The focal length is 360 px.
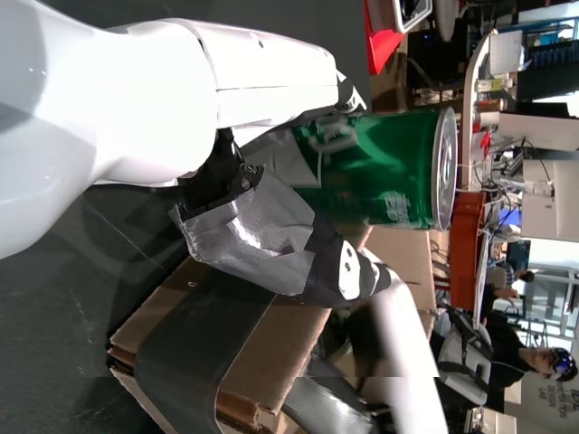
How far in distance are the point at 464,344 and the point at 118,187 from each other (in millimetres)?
1923

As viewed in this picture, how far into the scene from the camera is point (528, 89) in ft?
6.30

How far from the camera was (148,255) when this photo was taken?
0.18 meters

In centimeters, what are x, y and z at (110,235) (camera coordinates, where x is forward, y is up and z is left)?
(15.8, -0.8, 8.4)

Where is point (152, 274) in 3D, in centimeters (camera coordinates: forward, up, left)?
(18.1, -2.9, 7.4)

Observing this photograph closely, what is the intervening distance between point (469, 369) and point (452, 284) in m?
0.56

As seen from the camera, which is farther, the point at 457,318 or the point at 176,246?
the point at 457,318

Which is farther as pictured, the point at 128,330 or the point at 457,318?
the point at 457,318

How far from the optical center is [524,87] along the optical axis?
6.308ft

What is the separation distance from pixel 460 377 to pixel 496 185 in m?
0.85

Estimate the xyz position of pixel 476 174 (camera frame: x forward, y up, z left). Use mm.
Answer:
(1368, 162, -686)

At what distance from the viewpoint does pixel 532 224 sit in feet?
4.61

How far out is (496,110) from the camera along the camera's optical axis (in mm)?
1290

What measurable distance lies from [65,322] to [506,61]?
7.095ft

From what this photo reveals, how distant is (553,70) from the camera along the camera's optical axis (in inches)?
71.87

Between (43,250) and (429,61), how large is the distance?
9.773 ft

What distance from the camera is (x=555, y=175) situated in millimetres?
1494

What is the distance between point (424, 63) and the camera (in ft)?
8.79

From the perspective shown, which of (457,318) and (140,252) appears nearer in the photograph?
(140,252)

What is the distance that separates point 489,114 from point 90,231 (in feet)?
4.79

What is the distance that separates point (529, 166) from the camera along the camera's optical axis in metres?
1.58
